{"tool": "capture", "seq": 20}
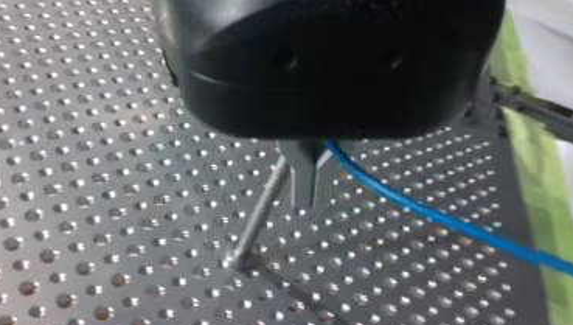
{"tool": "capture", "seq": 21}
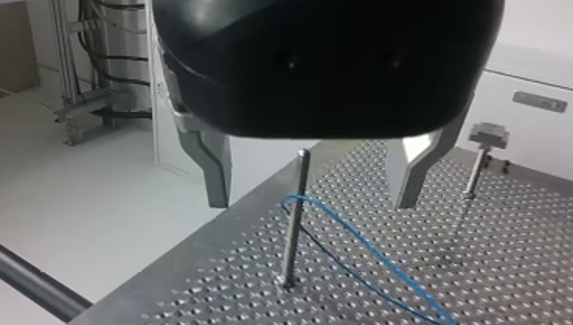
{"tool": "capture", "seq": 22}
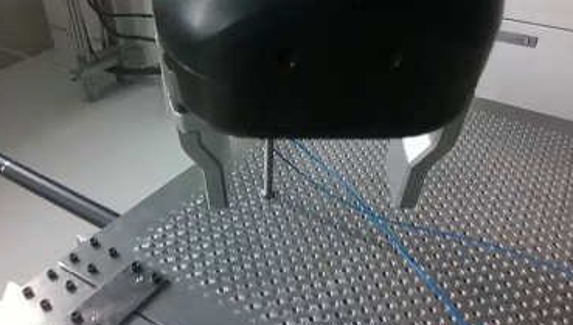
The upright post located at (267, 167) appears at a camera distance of 62 centimeters.
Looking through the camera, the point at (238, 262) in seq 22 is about 54 centimeters away.
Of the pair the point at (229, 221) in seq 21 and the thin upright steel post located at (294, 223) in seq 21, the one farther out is the point at (229, 221) in seq 21.
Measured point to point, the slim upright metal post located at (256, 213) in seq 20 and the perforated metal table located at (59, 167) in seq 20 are 13 centimeters apart.
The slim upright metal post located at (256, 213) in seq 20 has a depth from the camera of 26 centimeters.
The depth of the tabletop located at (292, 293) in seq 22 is 51 centimeters.
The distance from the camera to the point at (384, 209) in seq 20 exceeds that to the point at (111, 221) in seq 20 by 8 centimeters.
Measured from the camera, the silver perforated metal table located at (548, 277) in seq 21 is 55 centimeters away.
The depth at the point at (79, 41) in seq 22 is 209 centimeters.
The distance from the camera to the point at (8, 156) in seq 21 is 194 centimeters.
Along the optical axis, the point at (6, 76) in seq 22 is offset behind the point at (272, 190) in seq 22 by 177 centimeters.
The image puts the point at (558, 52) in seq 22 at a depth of 120 centimeters.
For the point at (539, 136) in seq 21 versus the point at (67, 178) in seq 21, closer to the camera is the point at (539, 136) in seq 21.
